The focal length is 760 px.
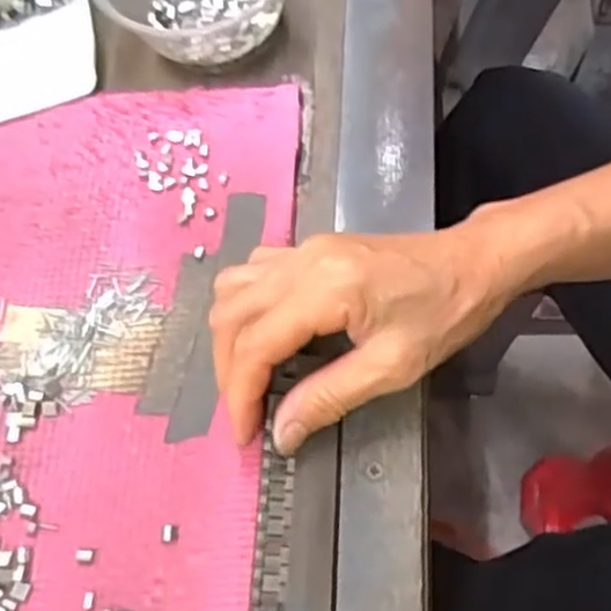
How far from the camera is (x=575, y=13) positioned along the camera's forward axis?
1.097 meters

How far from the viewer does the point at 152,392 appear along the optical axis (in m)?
0.356

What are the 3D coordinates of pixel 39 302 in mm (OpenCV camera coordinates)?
(-124, -2, 383)

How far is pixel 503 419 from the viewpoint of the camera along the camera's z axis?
1015 millimetres

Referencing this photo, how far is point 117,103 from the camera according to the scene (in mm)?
419

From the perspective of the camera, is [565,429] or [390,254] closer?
[390,254]

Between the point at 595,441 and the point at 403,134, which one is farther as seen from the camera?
the point at 595,441

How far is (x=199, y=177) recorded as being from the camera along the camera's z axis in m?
0.391

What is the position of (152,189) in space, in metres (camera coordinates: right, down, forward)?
(-0.075, -0.059, 0.396)

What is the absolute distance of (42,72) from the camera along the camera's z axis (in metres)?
0.443

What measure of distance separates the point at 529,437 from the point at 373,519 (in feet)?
2.398

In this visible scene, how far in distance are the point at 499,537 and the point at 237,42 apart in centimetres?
76.4

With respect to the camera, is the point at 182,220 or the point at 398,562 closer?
the point at 398,562

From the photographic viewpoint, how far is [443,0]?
4.427 feet

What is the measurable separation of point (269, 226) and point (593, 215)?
0.502 ft

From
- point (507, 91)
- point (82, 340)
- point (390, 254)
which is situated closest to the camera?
point (390, 254)

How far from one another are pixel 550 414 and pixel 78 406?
793 millimetres

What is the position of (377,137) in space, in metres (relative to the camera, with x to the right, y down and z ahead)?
(0.039, -0.088, 0.395)

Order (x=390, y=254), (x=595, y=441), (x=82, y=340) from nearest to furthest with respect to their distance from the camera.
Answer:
(x=390, y=254)
(x=82, y=340)
(x=595, y=441)

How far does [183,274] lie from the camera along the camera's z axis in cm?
37.5

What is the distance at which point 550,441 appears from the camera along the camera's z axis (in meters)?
0.993

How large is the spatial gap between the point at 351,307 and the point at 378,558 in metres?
0.110

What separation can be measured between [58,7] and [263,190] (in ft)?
0.576
